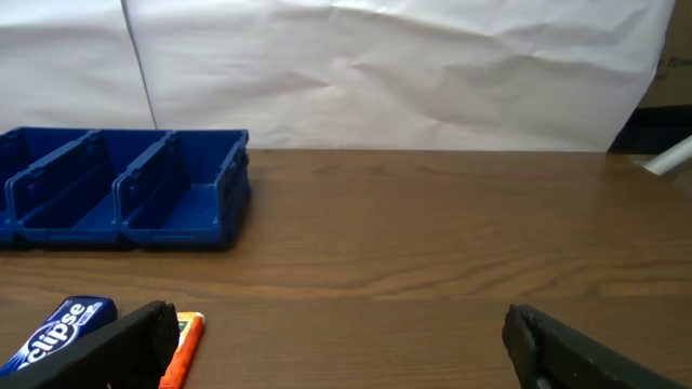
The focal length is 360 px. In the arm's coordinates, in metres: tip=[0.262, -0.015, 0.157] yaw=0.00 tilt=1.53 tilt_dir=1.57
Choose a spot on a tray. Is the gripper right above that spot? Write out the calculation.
Tray: at (123, 203)
Spot straight below the gripper: below the picture
Gap right in the picture ≈ -0.217 m
Gap up in the picture ≈ 0.217 m
Picture right, in the arm's axes = (cos(yaw), sin(yaw)) = (cos(0.00), sin(0.00)) = (1.000, 0.000)
Picture up, in the arm's axes = (-sin(yaw), cos(yaw)) = (0.000, 1.000)
Move = gap right × picture right + gap up × picture up = -0.217 × (1.000, 0.000) + 0.217 × (0.000, 1.000) = (-0.217, 0.217) m
Goal = tip + move = (0.262, -0.015) + (-0.217, 0.217) = (0.045, 0.202) m
Distance to move = √((-0.217)² + 0.217²) = 0.307 m
Lined up (within 0.02 m)? 0.307 ≥ 0.02, so no
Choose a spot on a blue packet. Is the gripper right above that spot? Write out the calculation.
Blue packet: at (60, 331)
Spot straight below the gripper: below the picture
Gap right in the picture ≈ -0.204 m
Gap up in the picture ≈ 0.094 m
Picture right, in the arm's axes = (cos(yaw), sin(yaw)) = (cos(0.00), sin(0.00)) = (1.000, 0.000)
Picture up, in the arm's axes = (-sin(yaw), cos(yaw)) = (0.000, 1.000)
Move = gap right × picture right + gap up × picture up = -0.204 × (1.000, 0.000) + 0.094 × (0.000, 1.000) = (-0.204, 0.094) m
Goal = tip + move = (0.262, -0.015) + (-0.204, 0.094) = (0.058, 0.079) m
Distance to move = √((-0.204)² + 0.094²) = 0.225 m
Lined up (within 0.02 m)? 0.225 ≥ 0.02, so no
